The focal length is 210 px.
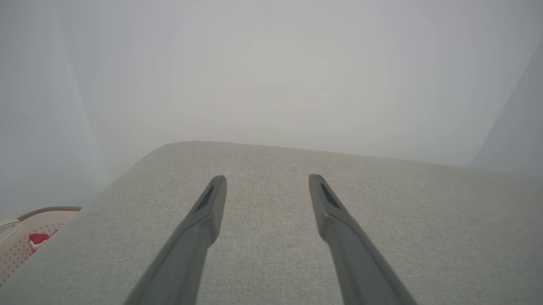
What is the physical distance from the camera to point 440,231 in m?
0.28

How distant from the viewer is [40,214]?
0.57 metres

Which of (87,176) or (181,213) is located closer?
(181,213)

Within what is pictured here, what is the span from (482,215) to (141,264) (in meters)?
0.47

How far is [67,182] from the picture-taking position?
2.220ft

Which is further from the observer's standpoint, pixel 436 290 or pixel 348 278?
pixel 436 290

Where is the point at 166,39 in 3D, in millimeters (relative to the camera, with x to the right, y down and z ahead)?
(-274, -289, 542)

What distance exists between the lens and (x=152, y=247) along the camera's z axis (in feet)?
0.79

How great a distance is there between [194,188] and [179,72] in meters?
0.40

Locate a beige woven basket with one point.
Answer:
(25,237)

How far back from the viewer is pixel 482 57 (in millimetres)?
537

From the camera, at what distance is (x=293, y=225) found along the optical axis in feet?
0.92

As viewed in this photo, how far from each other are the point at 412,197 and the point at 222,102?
0.52m

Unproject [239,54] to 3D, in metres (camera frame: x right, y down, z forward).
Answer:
(-0.083, -0.251, 0.558)

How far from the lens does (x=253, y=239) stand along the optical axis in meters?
0.26

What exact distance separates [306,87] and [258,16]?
22.1 centimetres

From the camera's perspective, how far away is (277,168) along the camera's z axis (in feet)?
1.30

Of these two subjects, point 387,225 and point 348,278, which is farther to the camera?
point 387,225
